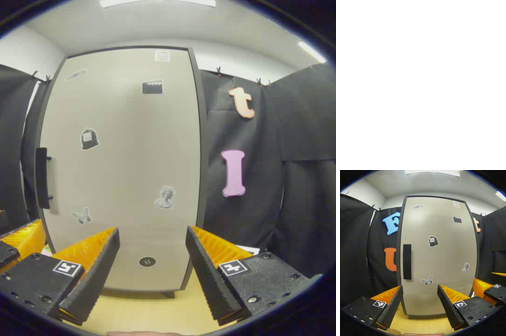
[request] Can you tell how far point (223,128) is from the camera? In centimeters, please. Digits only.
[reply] 74.5
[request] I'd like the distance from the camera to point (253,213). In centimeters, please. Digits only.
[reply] 75.0
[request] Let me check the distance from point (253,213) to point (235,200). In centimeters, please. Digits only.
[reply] 17.3
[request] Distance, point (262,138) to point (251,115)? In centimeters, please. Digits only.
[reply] 17.0
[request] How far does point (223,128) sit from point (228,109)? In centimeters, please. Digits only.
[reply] 14.2
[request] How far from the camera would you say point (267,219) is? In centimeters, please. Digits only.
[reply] 75.4
